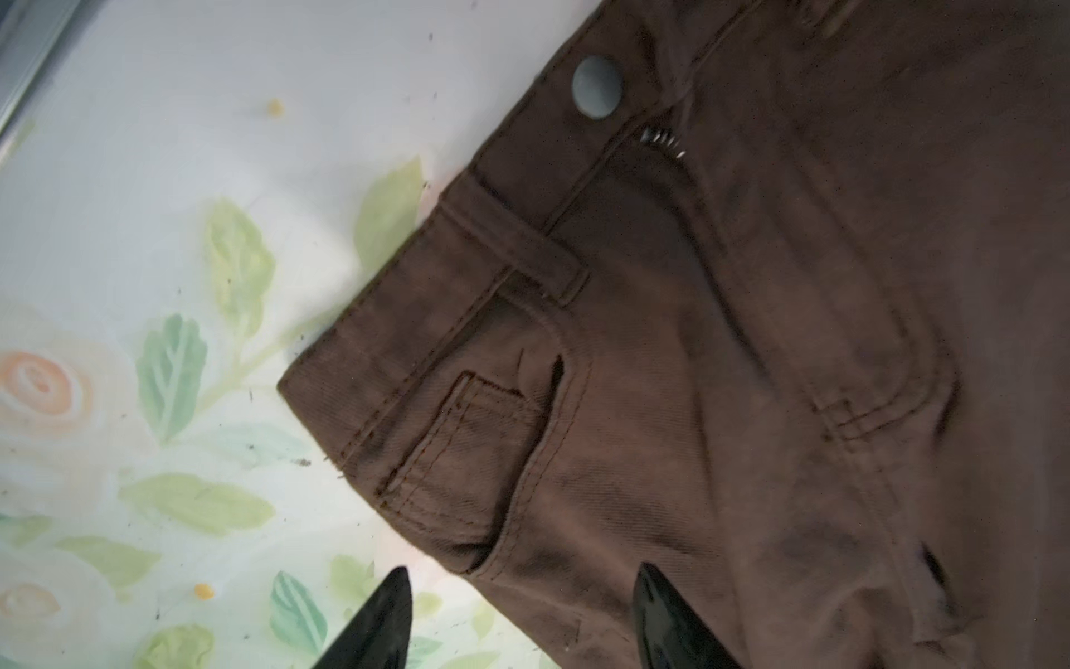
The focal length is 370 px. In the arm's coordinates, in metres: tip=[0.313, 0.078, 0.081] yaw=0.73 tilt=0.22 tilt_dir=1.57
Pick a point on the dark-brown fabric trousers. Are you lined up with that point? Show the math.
Dark-brown fabric trousers: at (722, 363)
Where the gripper would land: (497, 442)
Gap right in the picture ≈ 0.089 m
Gap up in the picture ≈ 0.030 m
Picture right, in the arm's axes = (cos(yaw), sin(yaw)) = (cos(0.73), sin(0.73)) = (0.745, 0.667)
Picture up, in the arm's axes = (-sin(yaw), cos(yaw)) = (-0.667, 0.745)
Move = gap right × picture right + gap up × picture up = 0.089 × (0.745, 0.667) + 0.030 × (-0.667, 0.745) = (0.046, 0.082) m
Target = tip + move = (0.313, 0.078) + (0.046, 0.082) = (0.359, 0.160) m
Length of the move = √(0.046² + 0.082²) = 0.094 m
Lined up (within 0.02 m)? 0.094 ≥ 0.02, so no
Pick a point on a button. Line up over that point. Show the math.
Button: at (596, 80)
Where the gripper would land: (497, 442)
Gap right in the picture ≈ 0.035 m
Gap up in the picture ≈ 0.122 m
Picture right, in the arm's axes = (cos(yaw), sin(yaw)) = (cos(0.73), sin(0.73)) = (0.745, 0.667)
Picture up, in the arm's axes = (-sin(yaw), cos(yaw)) = (-0.667, 0.745)
Move = gap right × picture right + gap up × picture up = 0.035 × (0.745, 0.667) + 0.122 × (-0.667, 0.745) = (-0.055, 0.114) m
Target = tip + move = (0.313, 0.078) + (-0.055, 0.114) = (0.258, 0.192) m
Length of the move = √((-0.055)² + 0.114²) = 0.127 m
Lined up to begin with (within 0.02 m)? 0.127 ≥ 0.02, so no
